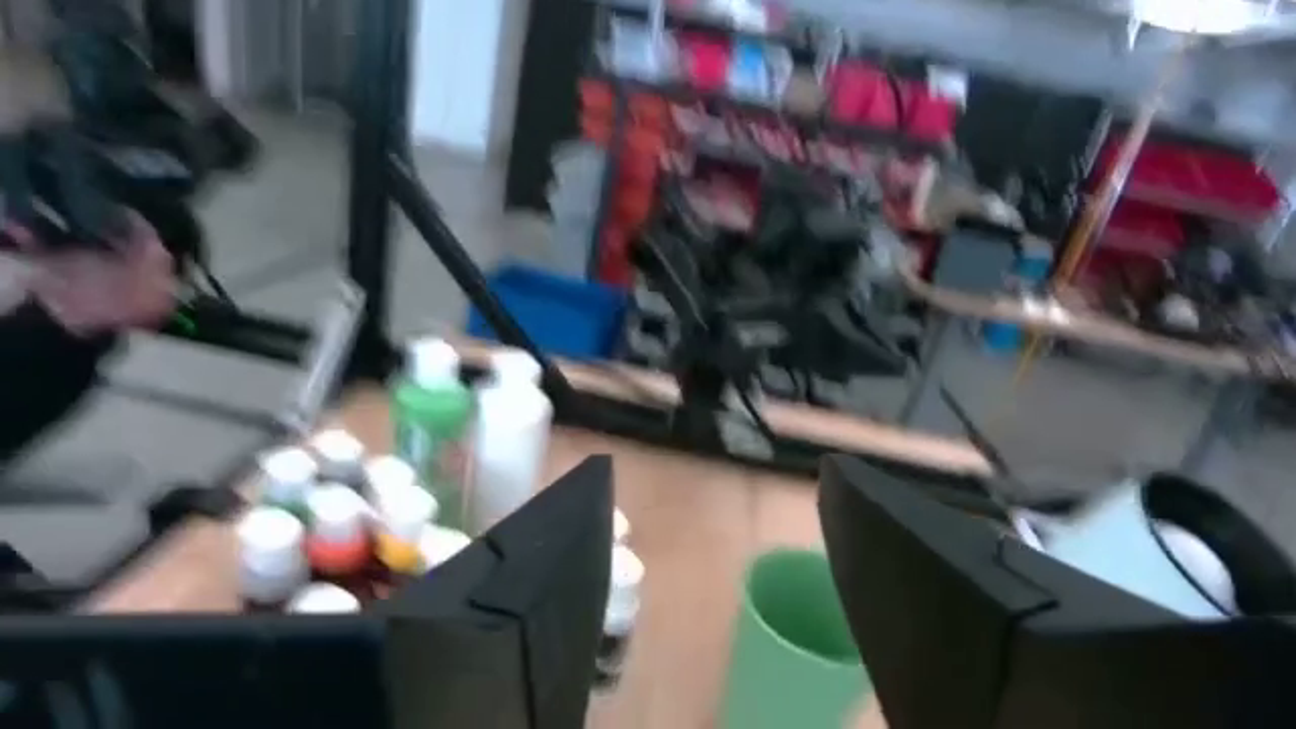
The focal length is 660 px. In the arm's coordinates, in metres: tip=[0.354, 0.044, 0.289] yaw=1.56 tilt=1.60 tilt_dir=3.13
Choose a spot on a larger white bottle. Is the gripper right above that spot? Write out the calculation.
Larger white bottle: at (515, 408)
Where the gripper would land: below the image
Error right in the image ≈ -0.080 m
Error up in the image ≈ 0.312 m
Image right, in the arm's axes = (cos(yaw), sin(yaw)) = (cos(1.56), sin(1.56)) = (0.011, 1.000)
Image up, in the arm's axes = (-sin(yaw), cos(yaw)) = (-1.000, 0.011)
Move = error right × image right + error up × image up = -0.080 × (0.011, 1.000) + 0.312 × (-1.000, 0.011) = (-0.313, -0.077) m
Target = tip + move = (0.354, 0.044) + (-0.313, -0.077) = (0.041, -0.033) m
Length of the move = √((-0.313)² + (-0.077)²) = 0.322 m
Lined up (within 0.02 m)? 0.322 ≥ 0.02, so no
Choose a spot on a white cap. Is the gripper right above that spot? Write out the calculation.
White cap: at (339, 509)
Where the gripper would land: below the image
Error right in the image ≈ -0.159 m
Error up in the image ≈ 0.230 m
Image right, in the arm's axes = (cos(yaw), sin(yaw)) = (cos(1.56), sin(1.56)) = (0.011, 1.000)
Image up, in the arm's axes = (-sin(yaw), cos(yaw)) = (-1.000, 0.011)
Move = error right × image right + error up × image up = -0.159 × (0.011, 1.000) + 0.230 × (-1.000, 0.011) = (-0.232, -0.156) m
Target = tip + move = (0.354, 0.044) + (-0.232, -0.156) = (0.122, -0.112) m
Length of the move = √((-0.232)² + (-0.156)²) = 0.280 m
Lined up (within 0.02 m)? 0.280 ≥ 0.02, so no
